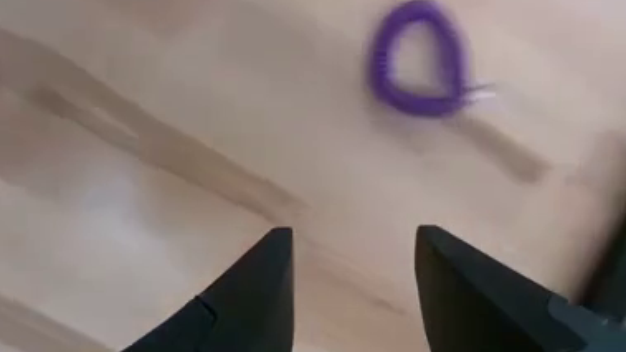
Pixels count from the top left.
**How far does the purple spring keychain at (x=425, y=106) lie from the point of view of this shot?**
about 25.0 centimeters

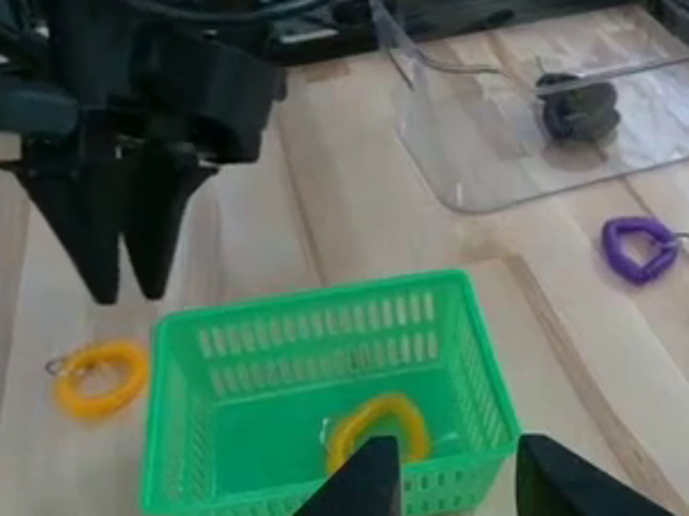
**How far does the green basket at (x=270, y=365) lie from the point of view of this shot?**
about 38.3 centimeters

